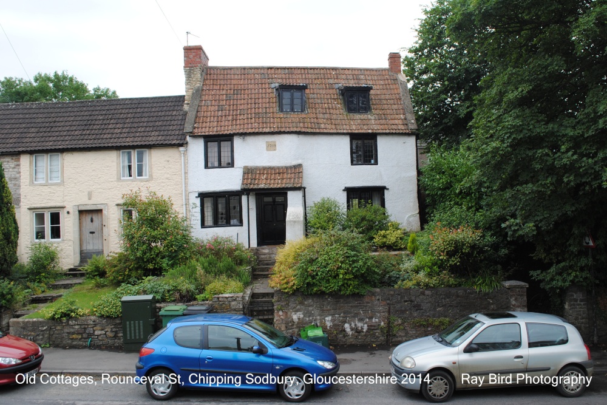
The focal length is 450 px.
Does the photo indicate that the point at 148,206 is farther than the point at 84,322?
Yes

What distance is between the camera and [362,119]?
20031 mm

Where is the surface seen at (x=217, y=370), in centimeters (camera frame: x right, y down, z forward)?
(-159, 310, 834)

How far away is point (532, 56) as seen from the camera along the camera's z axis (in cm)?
1161

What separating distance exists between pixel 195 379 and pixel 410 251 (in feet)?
31.1

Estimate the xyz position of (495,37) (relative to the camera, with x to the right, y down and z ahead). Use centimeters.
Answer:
(514, -441, 1210)

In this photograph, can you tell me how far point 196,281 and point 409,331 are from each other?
6.24 meters

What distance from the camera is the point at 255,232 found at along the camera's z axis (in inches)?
739

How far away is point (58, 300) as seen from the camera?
14023mm

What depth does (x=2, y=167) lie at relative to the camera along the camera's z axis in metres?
17.2

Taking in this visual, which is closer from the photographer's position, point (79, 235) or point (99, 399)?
point (99, 399)

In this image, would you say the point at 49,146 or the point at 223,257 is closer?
the point at 223,257

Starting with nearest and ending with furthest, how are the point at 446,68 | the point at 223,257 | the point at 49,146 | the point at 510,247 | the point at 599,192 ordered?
the point at 599,192 < the point at 510,247 < the point at 223,257 < the point at 49,146 < the point at 446,68

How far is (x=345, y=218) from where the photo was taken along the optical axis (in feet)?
60.4

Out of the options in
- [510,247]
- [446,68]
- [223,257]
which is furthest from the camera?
[446,68]

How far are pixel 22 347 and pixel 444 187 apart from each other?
14.4 meters

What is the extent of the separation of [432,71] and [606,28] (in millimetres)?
13159

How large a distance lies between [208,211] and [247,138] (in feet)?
11.5

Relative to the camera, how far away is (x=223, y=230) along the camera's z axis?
62.0 feet

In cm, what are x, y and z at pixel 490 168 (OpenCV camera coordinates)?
(469, -85, 1130)

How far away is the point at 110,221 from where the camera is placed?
62.4 ft

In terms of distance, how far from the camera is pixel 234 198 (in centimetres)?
1911

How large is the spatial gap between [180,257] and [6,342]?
20.5 ft
